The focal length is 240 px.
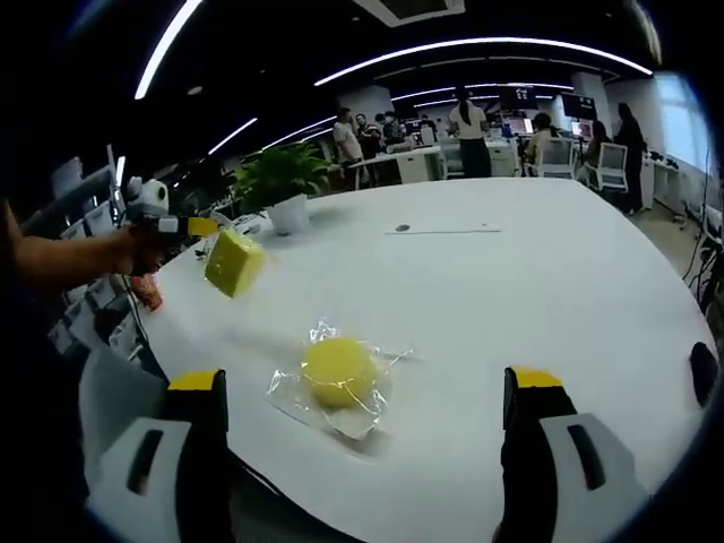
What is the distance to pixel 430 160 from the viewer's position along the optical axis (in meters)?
2.851

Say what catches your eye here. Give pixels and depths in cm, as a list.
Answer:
- bench [543,294]: 27.2 cm
- matt yellow silicone disc [336,370]: 22.4 cm
- matt yellow silicone block [234,261]: 30.5 cm

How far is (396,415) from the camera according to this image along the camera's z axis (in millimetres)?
201

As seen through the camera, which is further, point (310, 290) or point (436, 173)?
point (436, 173)

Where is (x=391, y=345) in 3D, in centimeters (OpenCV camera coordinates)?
(3.5, 9.8, 28.7)

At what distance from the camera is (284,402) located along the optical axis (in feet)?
0.792

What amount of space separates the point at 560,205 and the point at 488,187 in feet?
1.048

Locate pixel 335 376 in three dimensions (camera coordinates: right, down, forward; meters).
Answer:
(-0.029, 0.108, 0.218)

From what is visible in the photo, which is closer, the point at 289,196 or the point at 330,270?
the point at 330,270

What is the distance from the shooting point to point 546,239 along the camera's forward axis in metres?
0.386

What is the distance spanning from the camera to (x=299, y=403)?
9.33 inches

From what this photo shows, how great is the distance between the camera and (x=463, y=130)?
212.0 centimetres

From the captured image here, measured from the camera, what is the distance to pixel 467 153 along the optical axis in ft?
7.387

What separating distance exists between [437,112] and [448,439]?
6171mm

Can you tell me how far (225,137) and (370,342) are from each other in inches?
237.55

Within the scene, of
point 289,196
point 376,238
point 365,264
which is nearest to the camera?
point 365,264

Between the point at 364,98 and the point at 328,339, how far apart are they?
223.64 inches

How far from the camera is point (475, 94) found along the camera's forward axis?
4028mm
